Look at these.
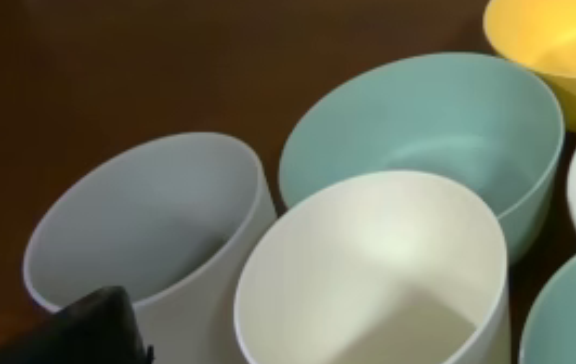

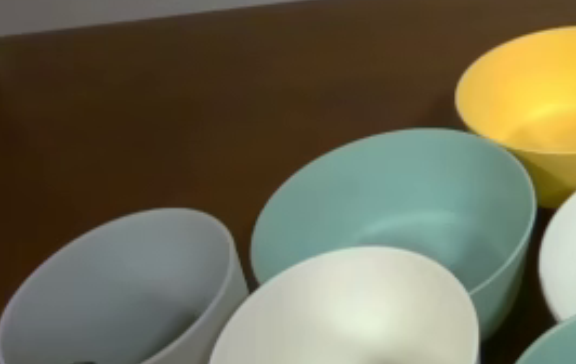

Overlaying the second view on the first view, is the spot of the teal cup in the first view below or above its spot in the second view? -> above
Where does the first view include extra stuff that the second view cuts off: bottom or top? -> bottom
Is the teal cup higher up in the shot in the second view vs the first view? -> no
